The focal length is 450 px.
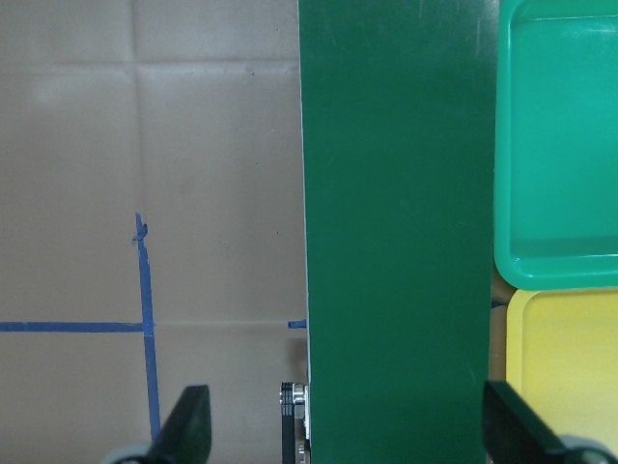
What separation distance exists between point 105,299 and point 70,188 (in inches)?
4.37

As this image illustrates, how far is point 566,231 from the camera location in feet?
1.373

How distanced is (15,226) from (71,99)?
0.445 ft

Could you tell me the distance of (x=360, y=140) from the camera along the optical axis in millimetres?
340

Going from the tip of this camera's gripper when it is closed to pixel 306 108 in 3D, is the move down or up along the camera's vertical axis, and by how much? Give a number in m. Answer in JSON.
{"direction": "up", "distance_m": 0.151}

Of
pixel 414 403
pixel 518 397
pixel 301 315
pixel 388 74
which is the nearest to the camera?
pixel 518 397

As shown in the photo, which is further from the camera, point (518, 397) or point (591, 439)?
point (591, 439)

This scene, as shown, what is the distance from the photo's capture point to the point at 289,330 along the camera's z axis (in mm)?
438

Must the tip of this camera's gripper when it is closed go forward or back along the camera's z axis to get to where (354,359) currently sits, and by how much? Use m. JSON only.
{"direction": "forward", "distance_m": 0.204}

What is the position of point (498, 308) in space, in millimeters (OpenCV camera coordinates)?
(177, 77, 429)

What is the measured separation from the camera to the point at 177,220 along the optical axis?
42.6 cm

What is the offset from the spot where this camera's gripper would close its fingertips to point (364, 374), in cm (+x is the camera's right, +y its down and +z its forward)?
(3.0, 5.9, 20.6)

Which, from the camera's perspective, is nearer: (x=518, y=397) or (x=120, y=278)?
(x=518, y=397)

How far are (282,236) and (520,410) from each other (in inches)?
12.50

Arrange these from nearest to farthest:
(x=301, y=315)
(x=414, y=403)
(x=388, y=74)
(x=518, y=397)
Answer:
(x=518, y=397) → (x=388, y=74) → (x=414, y=403) → (x=301, y=315)

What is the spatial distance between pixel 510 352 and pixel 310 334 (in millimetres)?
194

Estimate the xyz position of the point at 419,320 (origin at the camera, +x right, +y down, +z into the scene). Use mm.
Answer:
(84, 74, 360)

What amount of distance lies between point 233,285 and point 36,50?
282 millimetres

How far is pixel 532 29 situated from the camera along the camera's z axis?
1.295 ft

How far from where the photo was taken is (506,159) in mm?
385

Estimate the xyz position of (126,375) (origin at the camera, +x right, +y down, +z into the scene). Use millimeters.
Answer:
(-190, 147, 448)

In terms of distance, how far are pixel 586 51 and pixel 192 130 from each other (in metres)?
0.363

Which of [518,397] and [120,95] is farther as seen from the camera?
[120,95]

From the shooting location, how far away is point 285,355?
17.40 inches

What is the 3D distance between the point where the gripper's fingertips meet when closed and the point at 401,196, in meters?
0.213

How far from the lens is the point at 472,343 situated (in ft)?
1.189

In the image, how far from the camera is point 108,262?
17.03 inches
